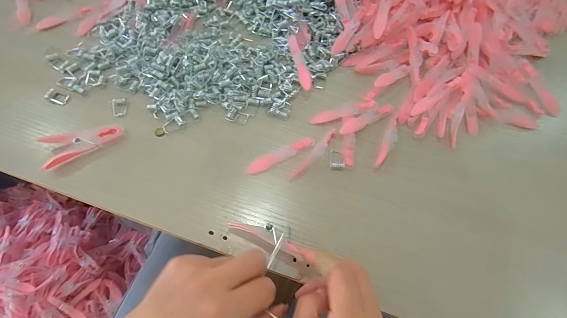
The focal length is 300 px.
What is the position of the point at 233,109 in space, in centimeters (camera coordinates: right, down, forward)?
(-5.8, -5.7, 34.6)

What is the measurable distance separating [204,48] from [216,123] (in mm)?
102

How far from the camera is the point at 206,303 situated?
8.08 inches

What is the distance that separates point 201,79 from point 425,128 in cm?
26.5

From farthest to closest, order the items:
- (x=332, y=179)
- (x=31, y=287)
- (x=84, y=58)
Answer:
(x=31, y=287) > (x=84, y=58) > (x=332, y=179)

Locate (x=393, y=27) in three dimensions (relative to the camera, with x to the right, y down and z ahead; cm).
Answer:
(14.1, -16.8, 38.4)

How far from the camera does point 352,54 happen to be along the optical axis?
395 millimetres

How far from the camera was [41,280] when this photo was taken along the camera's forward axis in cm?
58.8

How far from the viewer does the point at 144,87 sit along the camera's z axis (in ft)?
1.141

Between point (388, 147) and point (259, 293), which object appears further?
point (388, 147)

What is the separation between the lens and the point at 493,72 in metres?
0.394

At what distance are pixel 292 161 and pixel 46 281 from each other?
57.7cm

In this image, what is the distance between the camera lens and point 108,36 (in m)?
0.375

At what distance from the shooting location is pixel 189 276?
0.221 meters

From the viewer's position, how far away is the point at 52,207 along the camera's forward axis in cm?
70.9

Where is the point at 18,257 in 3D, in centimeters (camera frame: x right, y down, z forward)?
(-55.5, 20.6, 63.2)

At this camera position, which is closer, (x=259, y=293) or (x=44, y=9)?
(x=259, y=293)

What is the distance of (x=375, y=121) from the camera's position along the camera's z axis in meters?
0.352

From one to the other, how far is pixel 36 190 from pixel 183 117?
0.726 metres

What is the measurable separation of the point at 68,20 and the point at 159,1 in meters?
0.121

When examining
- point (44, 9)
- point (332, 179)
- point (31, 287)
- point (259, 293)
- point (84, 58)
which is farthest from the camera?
point (31, 287)

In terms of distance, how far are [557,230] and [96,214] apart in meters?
1.895
